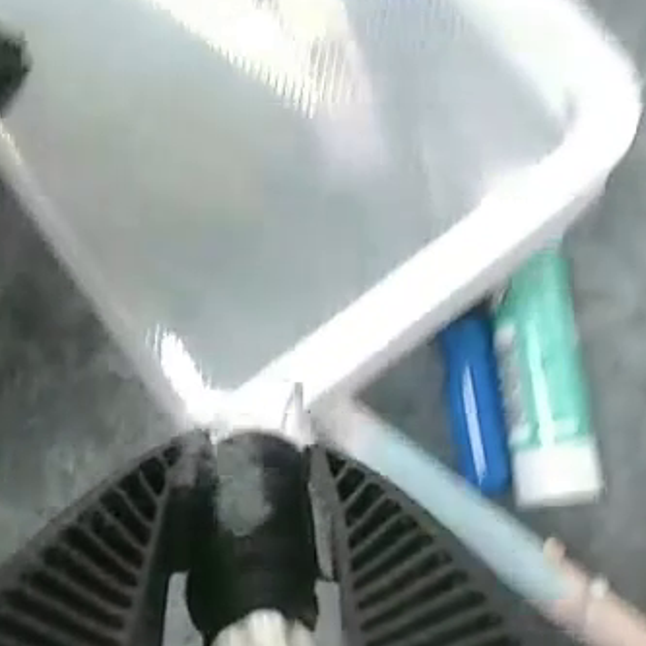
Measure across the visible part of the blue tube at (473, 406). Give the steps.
Real span ≈ 1.4 cm
Edge pixels: (446, 410), (504, 403)
Span in the image = sqrt((504 - 446)^2 + (410 - 403)^2) = 58 px
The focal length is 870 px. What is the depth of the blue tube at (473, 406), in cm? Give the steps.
Depth = focal length * real span / span in the image = 870 * 1.4 / 58 = 21.0 cm
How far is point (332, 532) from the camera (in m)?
0.11
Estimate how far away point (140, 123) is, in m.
0.24
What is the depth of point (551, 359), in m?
0.21
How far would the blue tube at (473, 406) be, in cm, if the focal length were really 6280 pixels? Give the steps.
Depth = focal length * real span / span in the image = 6280 * 1.4 / 58 = 151.6 cm
